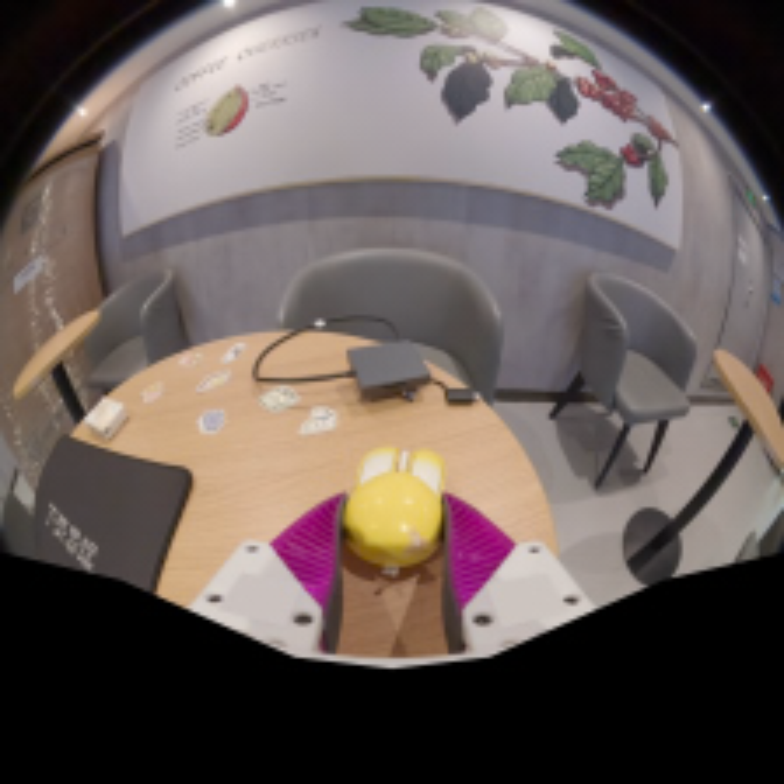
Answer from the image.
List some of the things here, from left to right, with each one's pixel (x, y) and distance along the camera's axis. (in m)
- sticker: [152, 393], 0.303 m
- sticker: [211, 421], 0.269 m
- sticker: [278, 400], 0.299 m
- sticker: [320, 418], 0.279 m
- gray chair: [435, 302], 1.002 m

